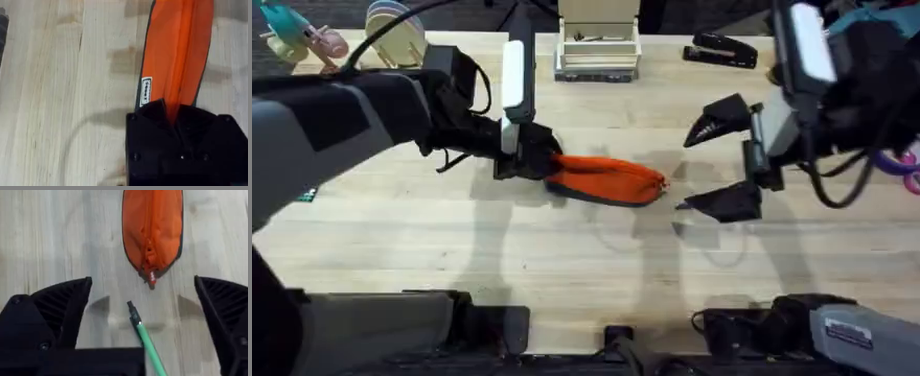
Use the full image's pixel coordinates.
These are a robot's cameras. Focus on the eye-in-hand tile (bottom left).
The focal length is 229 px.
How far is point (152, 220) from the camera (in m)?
0.257
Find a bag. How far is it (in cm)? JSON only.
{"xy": [152, 207], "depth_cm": 25.8}
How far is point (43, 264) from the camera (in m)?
0.333
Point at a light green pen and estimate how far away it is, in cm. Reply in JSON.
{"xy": [145, 335], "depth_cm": 31.2}
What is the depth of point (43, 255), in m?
0.335
